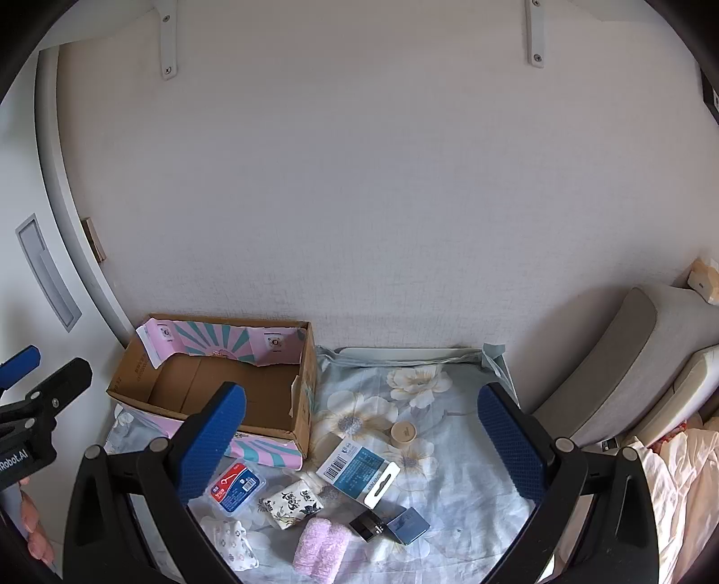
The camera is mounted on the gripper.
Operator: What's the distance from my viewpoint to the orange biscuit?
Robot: no orange biscuit in view
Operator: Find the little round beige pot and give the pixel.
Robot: (403, 432)
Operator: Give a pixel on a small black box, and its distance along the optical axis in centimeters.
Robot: (366, 525), 23.1 centimetres
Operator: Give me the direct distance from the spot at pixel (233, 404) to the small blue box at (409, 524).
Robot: about 26.7 centimetres
